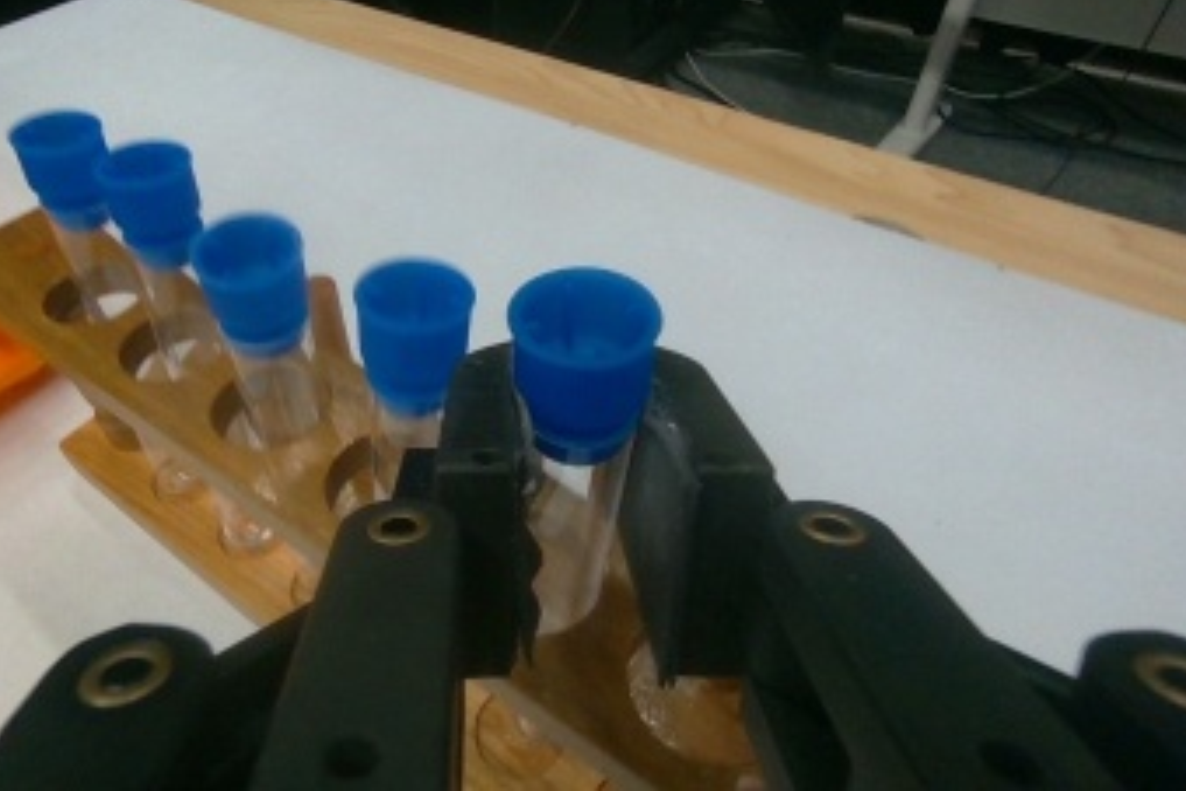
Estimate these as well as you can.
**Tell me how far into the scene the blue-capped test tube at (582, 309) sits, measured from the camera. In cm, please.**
Around 7.4 cm

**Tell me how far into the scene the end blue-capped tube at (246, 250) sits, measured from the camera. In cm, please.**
Around 11.7 cm

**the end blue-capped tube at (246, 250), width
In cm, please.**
Around 1.4 cm

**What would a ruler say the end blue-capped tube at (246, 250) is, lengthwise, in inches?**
Around 0.8 in

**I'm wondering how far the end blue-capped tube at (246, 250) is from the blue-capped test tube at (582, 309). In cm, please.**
Around 6.4 cm

